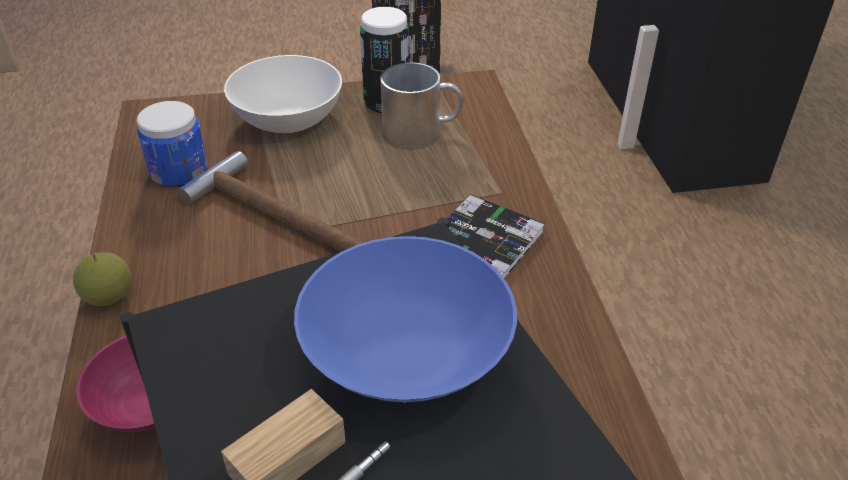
Find the depth of the block at pixel (x=287, y=442). Use cm. A rough figure will do.
Answer: 56 centimetres
What distance separates the bowl at pixel (x=284, y=92) from the camera? Use cm. A rough figure will do.
Answer: 132 centimetres
dist the surface at (x=105, y=164) to the plug at pixel (x=365, y=463)? Use cm. A rough figure will do.
Answer: 228 centimetres
Please estimate how far the jar at pixel (x=171, y=143) lies from the bowl at pixel (x=284, y=92). Use cm. A rough figure will do.
Answer: 27 centimetres
The surface at (x=254, y=280) or the jar at pixel (x=171, y=143), farther from camera?
Answer: the jar at pixel (x=171, y=143)
Relative to the camera, is the plug at pixel (x=365, y=463) nearer than the surface at (x=494, y=128)?
Answer: yes
